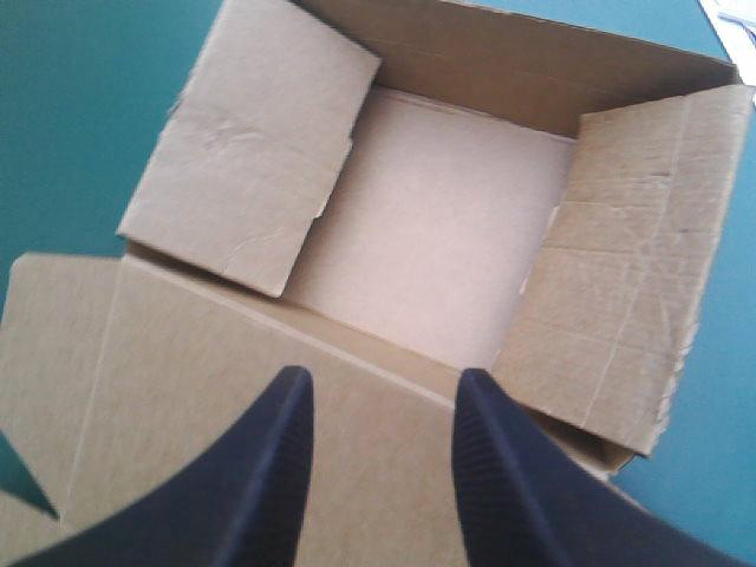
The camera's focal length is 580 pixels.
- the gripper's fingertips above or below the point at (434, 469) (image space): above
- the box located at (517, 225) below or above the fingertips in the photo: above
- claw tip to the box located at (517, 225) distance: 27 cm
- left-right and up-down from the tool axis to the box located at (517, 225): right: 9 cm, down: 4 cm
